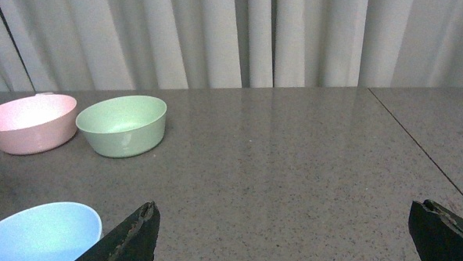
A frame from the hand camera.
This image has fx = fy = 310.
Measure how far the green bowl @ (134, 136) is from the gripper's fingertips. (in inches) Around 12.8in.
